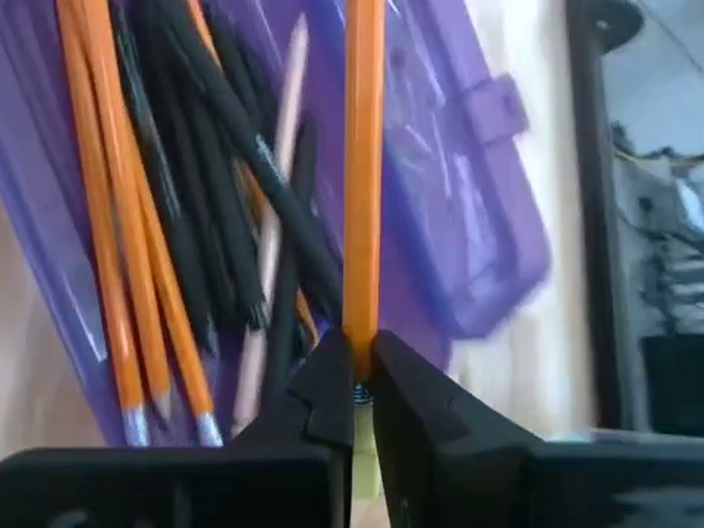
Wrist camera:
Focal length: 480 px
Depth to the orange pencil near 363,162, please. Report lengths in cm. Approximately 9.5 cm.
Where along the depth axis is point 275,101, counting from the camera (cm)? Approximately 20.5 cm.
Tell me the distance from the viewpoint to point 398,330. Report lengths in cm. Approximately 22.3 cm.
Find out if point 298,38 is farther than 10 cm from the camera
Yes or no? Yes.
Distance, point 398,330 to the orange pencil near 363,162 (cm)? Approximately 13.9 cm.
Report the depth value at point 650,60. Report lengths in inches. Approximately 129.2 in.
